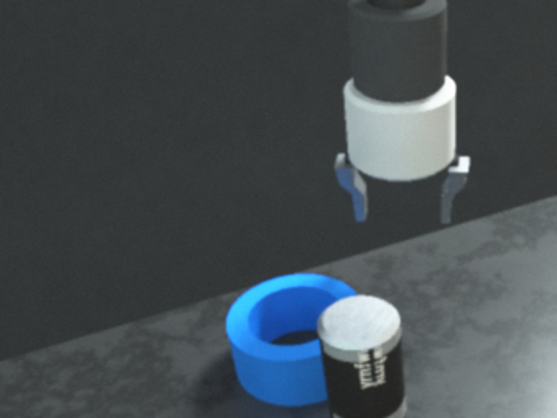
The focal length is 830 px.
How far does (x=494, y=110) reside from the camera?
1.097 meters

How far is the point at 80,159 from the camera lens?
96.6 centimetres

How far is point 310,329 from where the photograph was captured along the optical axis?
28.65 inches

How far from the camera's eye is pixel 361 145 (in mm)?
629

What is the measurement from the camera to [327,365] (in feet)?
1.723

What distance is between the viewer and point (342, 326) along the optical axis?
518 mm
